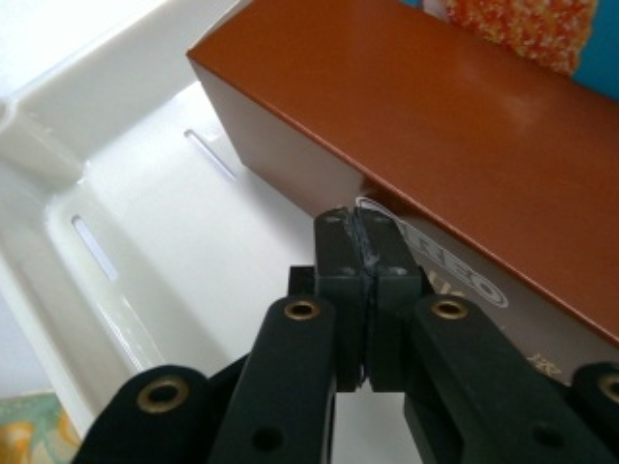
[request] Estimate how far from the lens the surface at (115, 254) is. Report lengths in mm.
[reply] around 156 mm
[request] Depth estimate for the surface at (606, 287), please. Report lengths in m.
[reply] around 0.073 m
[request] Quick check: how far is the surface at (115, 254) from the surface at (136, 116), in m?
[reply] around 0.060 m
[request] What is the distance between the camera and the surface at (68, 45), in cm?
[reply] around 21.7 cm
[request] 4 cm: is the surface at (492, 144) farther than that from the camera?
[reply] yes
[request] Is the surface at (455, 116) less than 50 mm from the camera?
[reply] no
